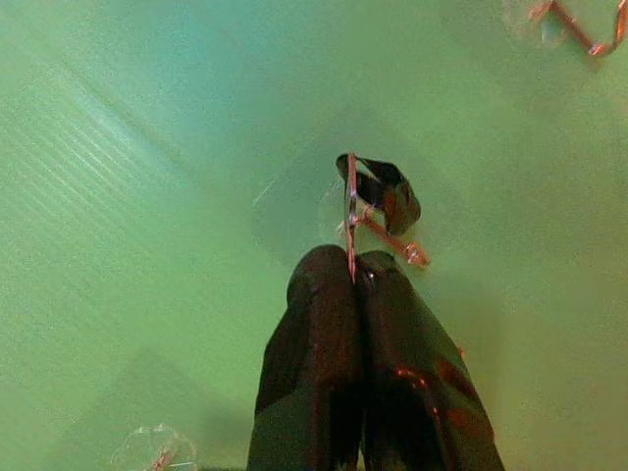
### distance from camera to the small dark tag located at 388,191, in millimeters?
Somewhere near 111 mm.

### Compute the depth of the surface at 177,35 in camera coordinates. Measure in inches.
Depth: 5.3 in.

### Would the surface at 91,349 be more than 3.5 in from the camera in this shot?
yes

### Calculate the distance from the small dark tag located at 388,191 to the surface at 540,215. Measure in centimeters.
I'd say 7.1 cm.

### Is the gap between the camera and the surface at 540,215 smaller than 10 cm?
no

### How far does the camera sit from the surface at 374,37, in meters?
0.141 m or so.

